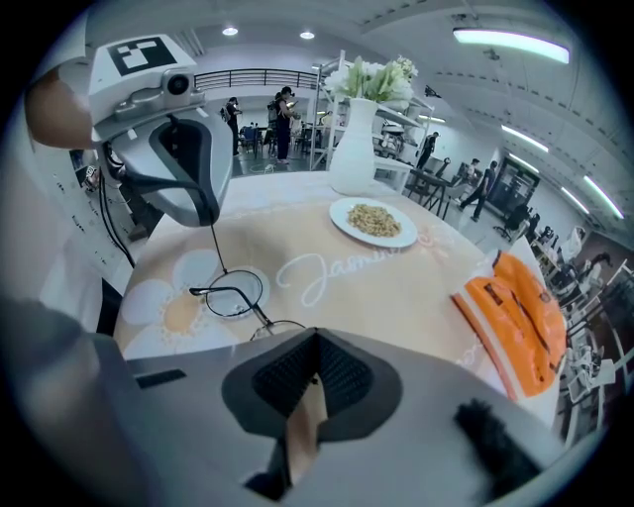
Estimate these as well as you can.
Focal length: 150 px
**Pick the nearer of point (384, 309) and point (351, 261). Tell me briefly.**
Point (384, 309) is the nearer one.

**Give a pixel on any table, and its distance along the optical axis in centimetres.**
(397, 297), 14.5 cm

